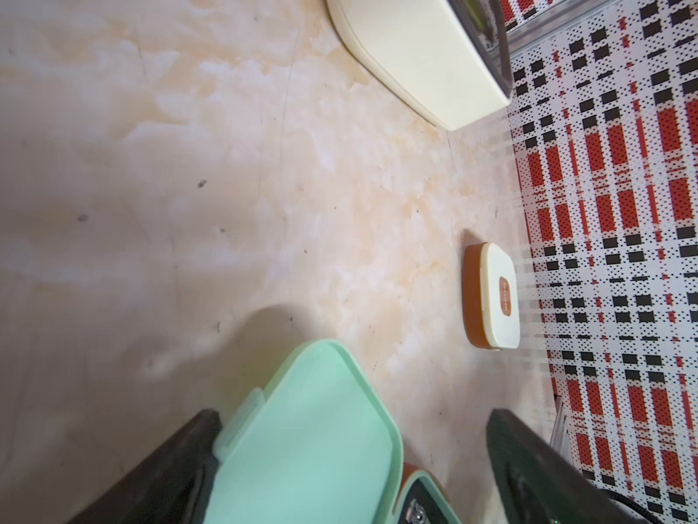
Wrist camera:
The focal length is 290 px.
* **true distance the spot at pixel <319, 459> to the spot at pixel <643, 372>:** 29.0 inches
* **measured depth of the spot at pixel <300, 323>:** 5.8 inches
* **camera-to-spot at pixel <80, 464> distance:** 3.3 inches
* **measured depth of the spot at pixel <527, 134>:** 25.4 inches
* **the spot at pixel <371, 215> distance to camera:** 8.0 inches
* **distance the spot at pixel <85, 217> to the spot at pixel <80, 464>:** 2.7 inches
